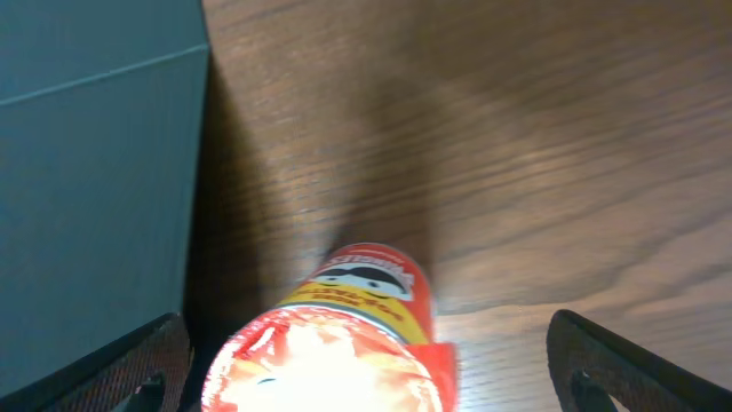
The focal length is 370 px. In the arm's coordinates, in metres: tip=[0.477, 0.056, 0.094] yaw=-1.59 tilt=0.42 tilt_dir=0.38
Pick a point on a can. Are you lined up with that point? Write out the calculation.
Can: pixel (341, 342)
Going straight down, the gripper lands at: (365, 333)
Gap right in the picture ≈ -0.007 m
Gap up in the picture ≈ -0.003 m
Picture right, in the arm's axes = (cos(yaw), sin(yaw)) = (cos(-1.59), sin(-1.59)) = (-0.019, -1.000)
Picture up, in the arm's axes = (-sin(yaw), cos(yaw)) = (1.000, -0.019)
Move = gap right · picture right + gap up · picture up = -0.007 · (-0.019, -1.000) + (-0.003) · (1.000, -0.019) = (-0.003, 0.007) m
New position = tip + move = (0.477, 0.056) + (-0.003, 0.007) = (0.474, 0.063) m
Distance to move = √((-0.003)² + 0.007²) = 0.008 m
Lined up (within 0.02 m)? 0.008 < 0.02, so yes
